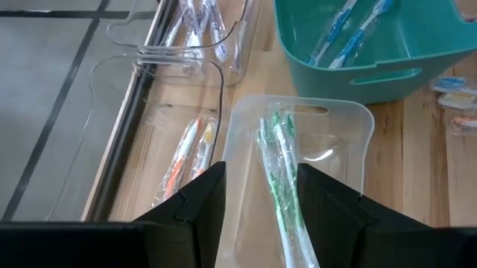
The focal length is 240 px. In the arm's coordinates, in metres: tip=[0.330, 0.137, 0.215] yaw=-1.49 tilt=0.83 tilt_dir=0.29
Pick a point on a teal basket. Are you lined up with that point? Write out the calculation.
Teal basket: pixel (421, 38)
Spot straight below the gripper: (286, 220)
Offset right in the picture ≈ 0.186 m
Offset up in the picture ≈ 0.210 m
Picture right, in the arm's axes = (cos(yaw), sin(yaw)) = (cos(-1.49), sin(-1.49)) = (0.081, -0.997)
Picture up, in the arm's axes = (-sin(yaw), cos(yaw)) = (0.997, 0.081)
Move = offset right · picture right + offset up · picture up = 0.186 · (0.081, -0.997) + 0.210 · (0.997, 0.081) = (0.224, -0.168) m
Target = tip + move = (0.330, 0.137) + (0.224, -0.168) = (0.554, -0.031) m
Length of the move = √(0.224² + (-0.168)²) = 0.280 m
Lined up (within 0.02 m)? 0.280 ≥ 0.02, so no
